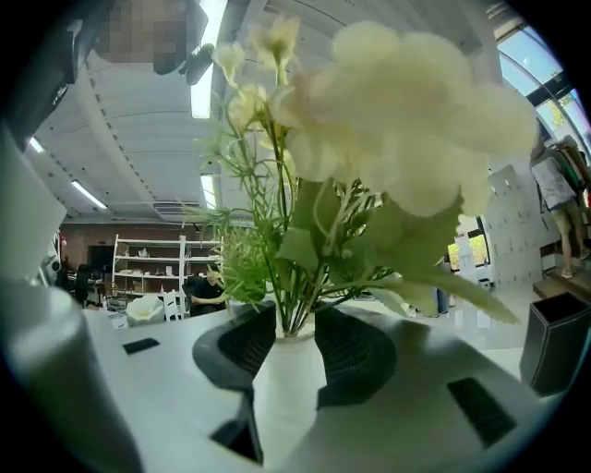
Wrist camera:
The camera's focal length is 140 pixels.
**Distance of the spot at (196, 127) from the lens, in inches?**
54

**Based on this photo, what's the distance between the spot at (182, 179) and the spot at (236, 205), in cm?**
141

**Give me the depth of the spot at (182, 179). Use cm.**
224

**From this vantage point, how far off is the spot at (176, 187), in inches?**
95

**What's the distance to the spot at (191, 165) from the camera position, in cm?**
200

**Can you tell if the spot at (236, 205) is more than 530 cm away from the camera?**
no

